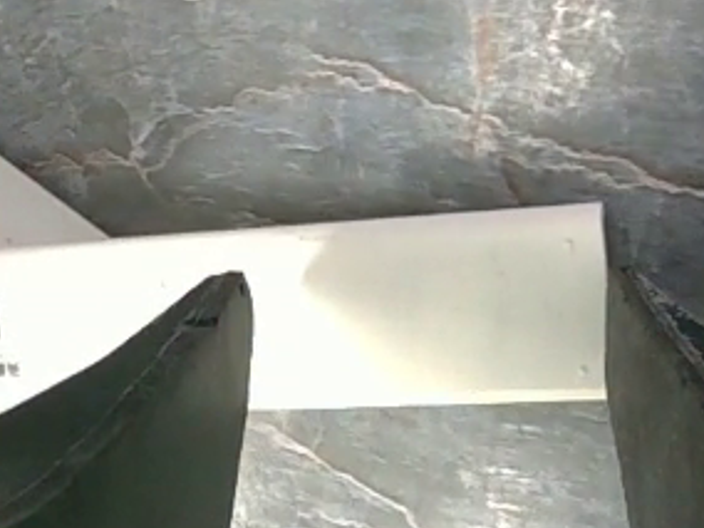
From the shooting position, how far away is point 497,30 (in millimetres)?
148

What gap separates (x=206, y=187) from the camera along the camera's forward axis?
188 mm

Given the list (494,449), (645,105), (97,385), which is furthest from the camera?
(494,449)

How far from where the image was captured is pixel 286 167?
0.18 meters

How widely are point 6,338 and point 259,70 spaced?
62mm

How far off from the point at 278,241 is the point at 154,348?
52mm

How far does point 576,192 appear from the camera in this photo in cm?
15.0

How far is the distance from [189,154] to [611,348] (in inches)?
3.33

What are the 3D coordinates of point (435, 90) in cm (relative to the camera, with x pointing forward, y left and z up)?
(15.7, -1.2, 2.6)

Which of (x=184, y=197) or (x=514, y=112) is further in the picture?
(x=184, y=197)

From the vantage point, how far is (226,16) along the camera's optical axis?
0.568 feet

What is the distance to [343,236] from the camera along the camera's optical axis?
16.1 cm

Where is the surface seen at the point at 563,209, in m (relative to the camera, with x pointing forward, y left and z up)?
(0.149, -0.030, 0.008)

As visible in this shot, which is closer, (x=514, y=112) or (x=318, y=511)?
(x=514, y=112)

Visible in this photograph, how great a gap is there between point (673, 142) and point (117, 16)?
99 millimetres

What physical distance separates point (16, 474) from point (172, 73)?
0.11 meters

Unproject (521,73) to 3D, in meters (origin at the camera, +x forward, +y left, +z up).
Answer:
(0.148, -0.024, 0.027)

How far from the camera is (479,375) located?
15.8 centimetres

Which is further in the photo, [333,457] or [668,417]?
[333,457]

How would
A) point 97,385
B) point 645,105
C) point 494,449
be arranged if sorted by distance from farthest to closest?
point 494,449 > point 645,105 > point 97,385

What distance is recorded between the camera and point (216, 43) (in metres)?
0.18

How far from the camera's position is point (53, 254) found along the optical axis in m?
0.18

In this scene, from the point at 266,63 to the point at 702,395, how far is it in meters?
0.10
